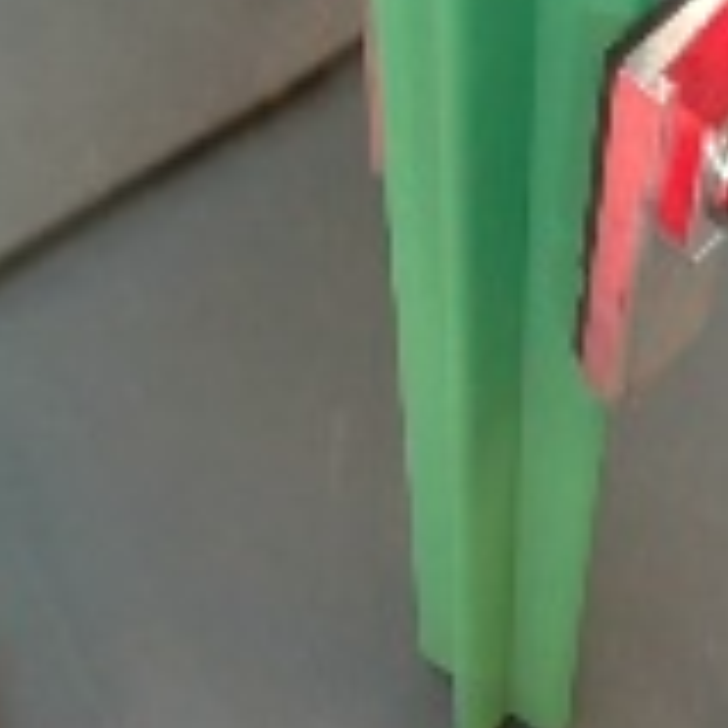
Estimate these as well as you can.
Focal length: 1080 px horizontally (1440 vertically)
> Which sits in front relative to the camera, the point at 92,456 or the point at 442,442? Reply in plain English.
The point at 442,442, it seems.
> At what distance from the camera does the point at 243,422 appear (inches)? Reply in plain English.
It's 11.1 inches away.
> Depth of the point at 353,367 from the viewer (inches)? Reply in plain English.
It's roughly 11.3 inches from the lens.
